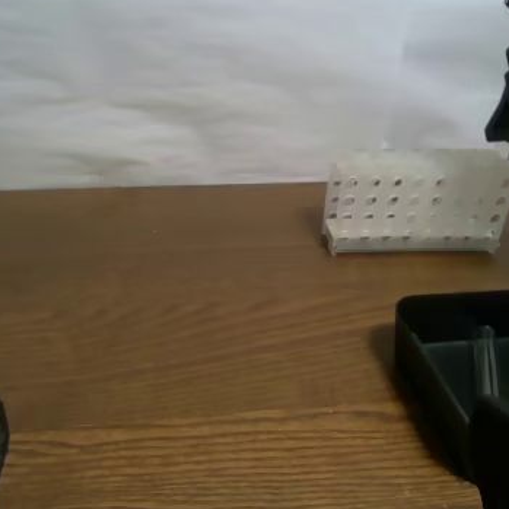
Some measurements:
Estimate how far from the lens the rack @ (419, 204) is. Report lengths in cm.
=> The rack @ (419, 204) appears at a camera distance of 46.3 centimetres.
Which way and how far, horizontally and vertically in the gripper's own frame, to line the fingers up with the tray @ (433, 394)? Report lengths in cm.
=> The sideways and vertical offset from the gripper's axis to the tray @ (433, 394) is 12.0 centimetres to the right and 13.6 centimetres down.
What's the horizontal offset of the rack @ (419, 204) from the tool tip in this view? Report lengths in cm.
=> Lining my fingers up with the rack @ (419, 204) takes a sideways move of 17.1 centimetres to the right.
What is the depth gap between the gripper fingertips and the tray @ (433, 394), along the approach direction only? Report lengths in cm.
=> The forward distance from the fingertips along the approach axis to the tray @ (433, 394) is 15.4 centimetres.
